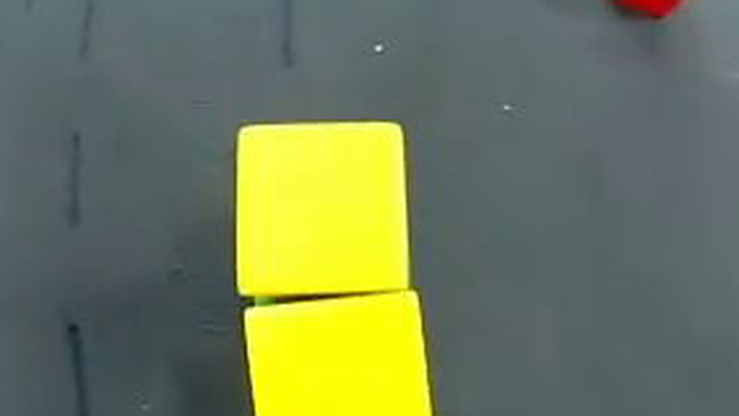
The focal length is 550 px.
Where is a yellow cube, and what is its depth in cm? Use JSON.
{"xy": [321, 185], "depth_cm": 9.6}
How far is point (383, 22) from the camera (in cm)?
19.6
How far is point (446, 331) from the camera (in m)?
0.184
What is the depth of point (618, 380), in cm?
18.7
